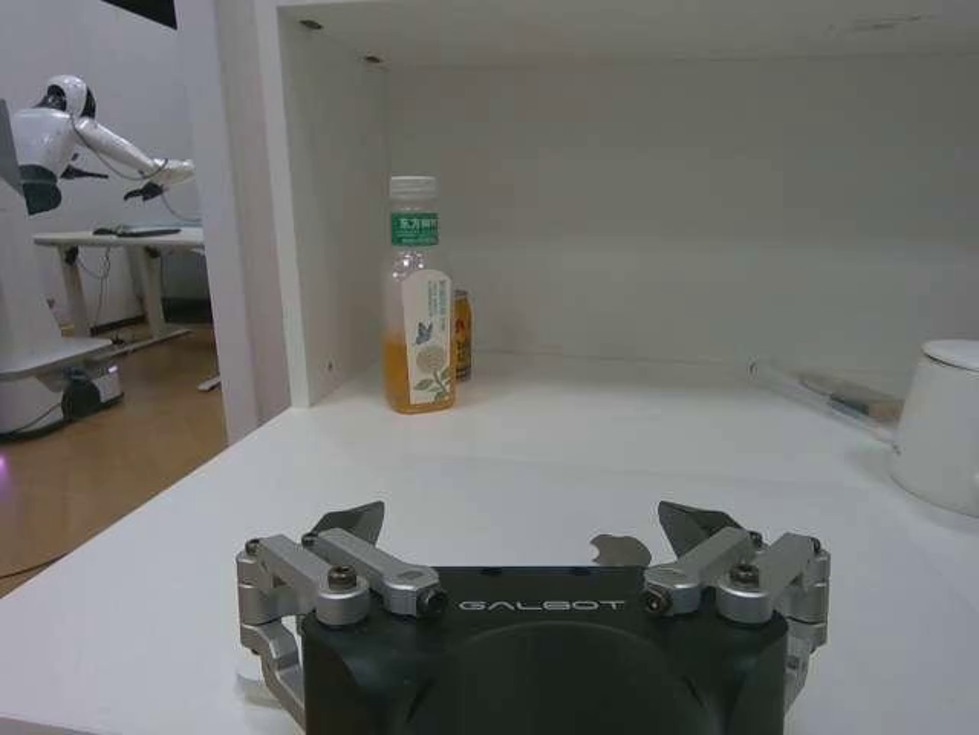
What's the span of the bottle at (419, 343) along its longest direction?
(1) 29.0 cm
(2) 20.2 cm
(2) 20.2 cm
Would you say the bottle at (419, 343) is wider than 4 cm?
(1) Yes
(2) No
(1) Yes
Measure how far the white pot at (936, 447) and the bottle at (419, 343) are from each other.
(1) 19.8 cm
(2) 38.2 cm
(2) 38.2 cm
Range to the bottle at (419, 343)?
(1) 52.2 cm
(2) 79.3 cm
(1) 52.2 cm
